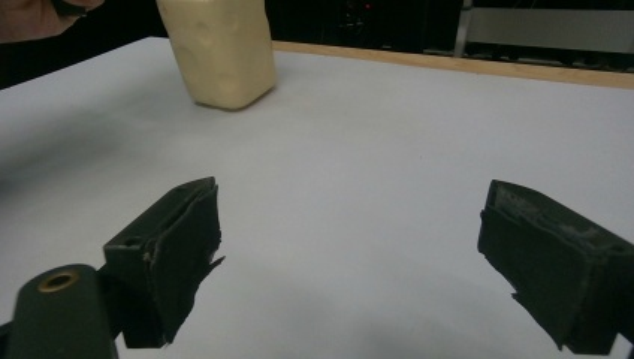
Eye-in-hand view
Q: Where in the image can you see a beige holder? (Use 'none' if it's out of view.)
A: (219, 51)
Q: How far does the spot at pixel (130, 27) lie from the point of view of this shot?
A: ~823 mm
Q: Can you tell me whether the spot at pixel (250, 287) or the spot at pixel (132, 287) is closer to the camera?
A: The spot at pixel (132, 287)
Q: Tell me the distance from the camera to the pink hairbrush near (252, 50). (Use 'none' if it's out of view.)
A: none
